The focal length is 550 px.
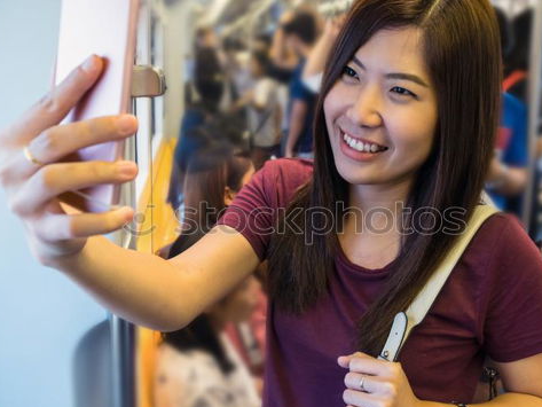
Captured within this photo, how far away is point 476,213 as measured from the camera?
23.3 inches

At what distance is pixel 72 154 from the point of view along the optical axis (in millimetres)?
437

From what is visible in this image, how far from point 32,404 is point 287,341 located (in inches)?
21.8

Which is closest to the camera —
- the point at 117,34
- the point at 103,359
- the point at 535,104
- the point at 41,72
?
the point at 117,34

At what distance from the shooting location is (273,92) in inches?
36.8

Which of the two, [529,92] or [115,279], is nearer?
[115,279]

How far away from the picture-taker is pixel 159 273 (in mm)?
563

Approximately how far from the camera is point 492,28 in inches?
22.0

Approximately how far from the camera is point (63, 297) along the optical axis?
0.87 metres

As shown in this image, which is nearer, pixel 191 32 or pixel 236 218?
pixel 236 218

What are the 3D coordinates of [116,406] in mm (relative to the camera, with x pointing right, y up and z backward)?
(-298, -392, -1055)

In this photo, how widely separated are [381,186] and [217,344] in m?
0.77

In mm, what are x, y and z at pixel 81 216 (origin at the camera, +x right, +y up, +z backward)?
(-141, -10, -415)

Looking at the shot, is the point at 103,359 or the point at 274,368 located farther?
the point at 103,359

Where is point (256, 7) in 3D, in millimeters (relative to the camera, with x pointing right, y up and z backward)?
(-27, 369, -1047)

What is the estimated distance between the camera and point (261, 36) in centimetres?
102

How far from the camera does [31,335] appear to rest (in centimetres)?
91

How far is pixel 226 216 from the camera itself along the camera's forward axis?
66 cm

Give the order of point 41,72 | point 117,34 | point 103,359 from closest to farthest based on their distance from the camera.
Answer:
1. point 117,34
2. point 41,72
3. point 103,359

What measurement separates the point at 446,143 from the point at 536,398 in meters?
0.30

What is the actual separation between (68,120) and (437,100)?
0.35m

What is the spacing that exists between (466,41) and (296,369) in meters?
0.42

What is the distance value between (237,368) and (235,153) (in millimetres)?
728
